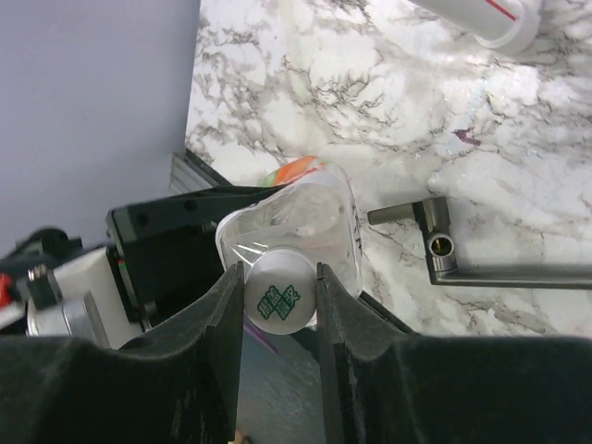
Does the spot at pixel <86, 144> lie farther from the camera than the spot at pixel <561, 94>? Yes.
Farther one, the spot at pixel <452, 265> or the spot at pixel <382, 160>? The spot at pixel <382, 160>.
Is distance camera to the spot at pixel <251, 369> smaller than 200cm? Yes.
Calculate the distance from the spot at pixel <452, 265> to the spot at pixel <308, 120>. 25.5cm.
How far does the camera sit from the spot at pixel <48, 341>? 3.5cm.
